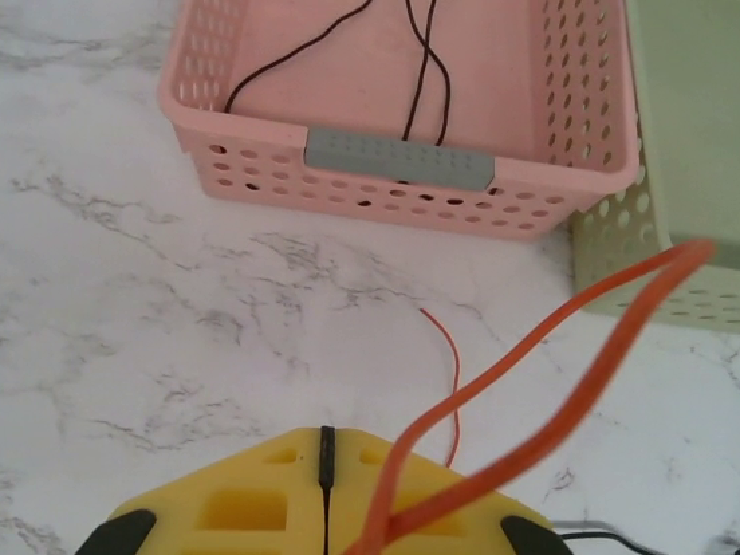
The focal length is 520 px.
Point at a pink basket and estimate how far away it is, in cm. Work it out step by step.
Position in the image: (232, 130)
Edges: (161, 107), (634, 107)
Size in pixels = 634 - 161 = 473 px
Real size: about 21.0 cm
Depth = focal length * real size / size in pixels = 520 * 21.0 / 473 = 23.1 cm
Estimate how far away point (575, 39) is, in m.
0.292
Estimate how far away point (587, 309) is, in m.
0.285
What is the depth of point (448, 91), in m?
0.328
